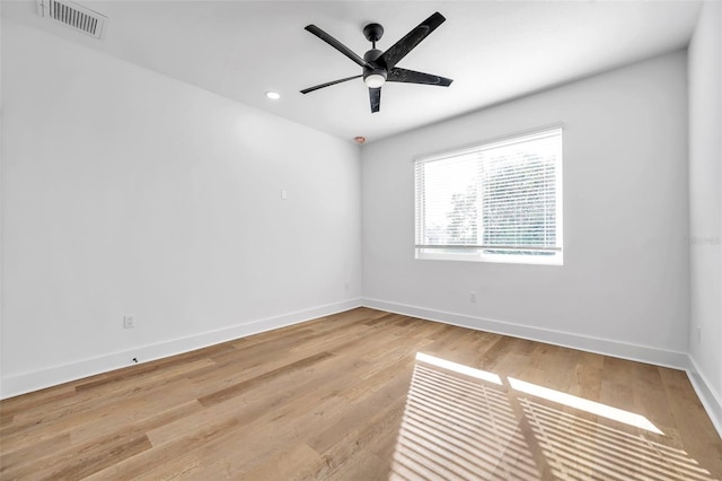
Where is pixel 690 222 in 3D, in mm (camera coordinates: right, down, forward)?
(2626, -139, 2369)

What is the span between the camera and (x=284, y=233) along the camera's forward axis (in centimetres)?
382

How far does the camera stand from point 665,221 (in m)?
2.50

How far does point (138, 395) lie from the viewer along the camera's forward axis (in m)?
2.08

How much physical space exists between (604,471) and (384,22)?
2886 millimetres

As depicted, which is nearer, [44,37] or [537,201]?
[44,37]

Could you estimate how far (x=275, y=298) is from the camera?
370 centimetres

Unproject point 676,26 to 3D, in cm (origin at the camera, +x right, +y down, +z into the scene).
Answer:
(230, -156, 217)

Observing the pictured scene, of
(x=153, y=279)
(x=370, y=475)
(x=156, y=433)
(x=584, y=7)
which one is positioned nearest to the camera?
(x=370, y=475)

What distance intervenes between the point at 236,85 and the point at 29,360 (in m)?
2.81

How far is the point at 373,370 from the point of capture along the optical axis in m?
2.45

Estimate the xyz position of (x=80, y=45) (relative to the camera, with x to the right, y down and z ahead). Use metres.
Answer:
(-2.24, -1.55, 2.38)

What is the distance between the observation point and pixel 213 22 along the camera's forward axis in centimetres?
213

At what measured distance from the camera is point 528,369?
8.01 ft

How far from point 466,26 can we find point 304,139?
2442 millimetres

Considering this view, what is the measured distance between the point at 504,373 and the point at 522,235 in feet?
5.08

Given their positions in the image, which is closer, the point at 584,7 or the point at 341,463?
the point at 341,463

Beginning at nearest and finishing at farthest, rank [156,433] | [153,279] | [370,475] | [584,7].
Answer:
[370,475]
[156,433]
[584,7]
[153,279]

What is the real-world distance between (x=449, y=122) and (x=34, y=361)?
4592 mm

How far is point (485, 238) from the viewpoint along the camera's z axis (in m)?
3.57

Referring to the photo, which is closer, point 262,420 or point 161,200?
point 262,420

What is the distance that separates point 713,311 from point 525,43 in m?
2.24

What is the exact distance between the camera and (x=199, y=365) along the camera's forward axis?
102 inches
